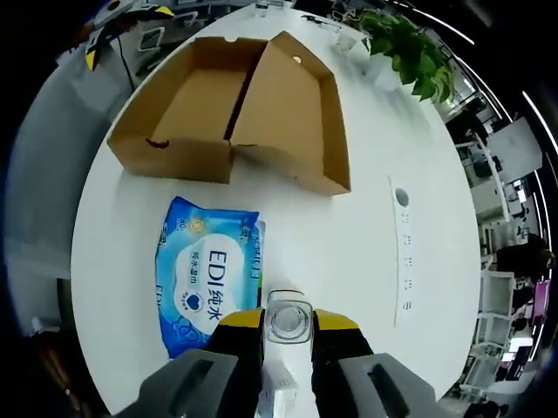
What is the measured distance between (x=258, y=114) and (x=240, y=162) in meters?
0.08

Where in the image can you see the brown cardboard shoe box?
(236,113)

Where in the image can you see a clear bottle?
(288,318)

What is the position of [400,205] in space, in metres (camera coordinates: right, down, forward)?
(0.222, -0.037, 0.312)

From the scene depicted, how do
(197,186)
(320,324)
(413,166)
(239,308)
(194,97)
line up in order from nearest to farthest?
(320,324), (239,308), (197,186), (194,97), (413,166)

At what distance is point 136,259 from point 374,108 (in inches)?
23.05

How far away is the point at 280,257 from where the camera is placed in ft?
0.75

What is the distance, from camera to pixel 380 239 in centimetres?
27.9

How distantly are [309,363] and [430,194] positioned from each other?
45.6 centimetres

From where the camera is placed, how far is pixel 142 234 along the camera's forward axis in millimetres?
185

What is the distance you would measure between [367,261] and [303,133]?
21.4 centimetres

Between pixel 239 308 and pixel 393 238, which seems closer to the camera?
pixel 239 308

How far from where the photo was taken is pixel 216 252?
0.586 feet

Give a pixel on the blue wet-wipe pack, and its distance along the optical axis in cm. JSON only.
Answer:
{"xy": [210, 273], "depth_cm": 17.2}

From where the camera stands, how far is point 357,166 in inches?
11.81

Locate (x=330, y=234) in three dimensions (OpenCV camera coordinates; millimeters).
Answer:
(60, 15, 255)

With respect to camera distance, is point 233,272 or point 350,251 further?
point 350,251

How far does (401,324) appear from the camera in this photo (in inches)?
10.15

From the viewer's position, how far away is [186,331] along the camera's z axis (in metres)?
0.15

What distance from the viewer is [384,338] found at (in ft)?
0.80
